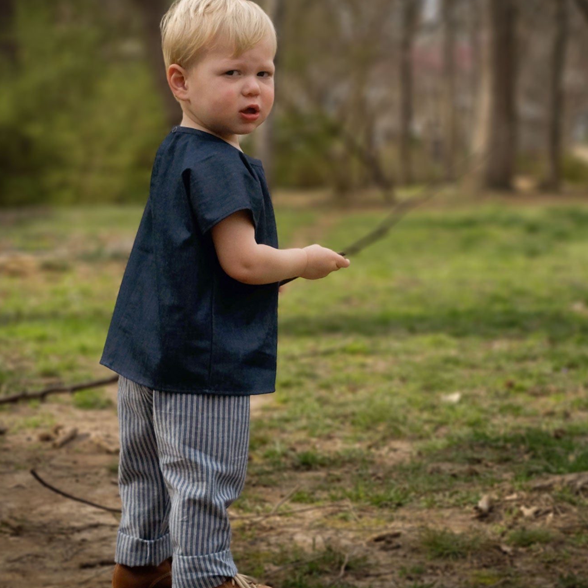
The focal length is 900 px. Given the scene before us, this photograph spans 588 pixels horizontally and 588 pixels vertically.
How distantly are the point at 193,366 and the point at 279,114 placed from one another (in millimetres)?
15683

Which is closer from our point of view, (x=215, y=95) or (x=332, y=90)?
(x=215, y=95)

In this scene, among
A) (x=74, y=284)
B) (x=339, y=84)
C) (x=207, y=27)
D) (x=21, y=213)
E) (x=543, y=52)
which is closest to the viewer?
(x=207, y=27)

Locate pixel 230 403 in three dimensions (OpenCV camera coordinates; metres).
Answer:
(-0.16, 0.27, 2.26)

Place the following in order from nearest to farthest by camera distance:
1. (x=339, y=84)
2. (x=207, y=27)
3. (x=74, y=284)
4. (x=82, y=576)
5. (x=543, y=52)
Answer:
(x=207, y=27) < (x=82, y=576) < (x=74, y=284) < (x=339, y=84) < (x=543, y=52)

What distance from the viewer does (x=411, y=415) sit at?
4.01 meters

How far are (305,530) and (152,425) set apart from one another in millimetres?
765

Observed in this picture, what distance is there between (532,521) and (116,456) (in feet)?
5.23

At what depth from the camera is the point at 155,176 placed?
7.55 ft

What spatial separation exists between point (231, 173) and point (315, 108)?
636 inches

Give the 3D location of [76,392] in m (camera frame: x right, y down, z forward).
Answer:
(-1.05, 0.48, 4.38)

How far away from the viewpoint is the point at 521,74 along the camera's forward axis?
148ft

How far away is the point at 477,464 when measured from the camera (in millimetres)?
3362

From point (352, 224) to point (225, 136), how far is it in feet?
35.4

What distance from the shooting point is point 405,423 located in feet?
12.7

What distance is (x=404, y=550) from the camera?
106 inches

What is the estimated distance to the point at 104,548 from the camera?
109 inches

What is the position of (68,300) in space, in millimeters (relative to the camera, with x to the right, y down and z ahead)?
(-1687, 50, 6782)

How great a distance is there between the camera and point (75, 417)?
4038mm

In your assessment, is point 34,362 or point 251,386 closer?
point 251,386

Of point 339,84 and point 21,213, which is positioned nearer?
point 21,213

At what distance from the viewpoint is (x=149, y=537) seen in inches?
96.7

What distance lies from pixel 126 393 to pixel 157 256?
39 cm
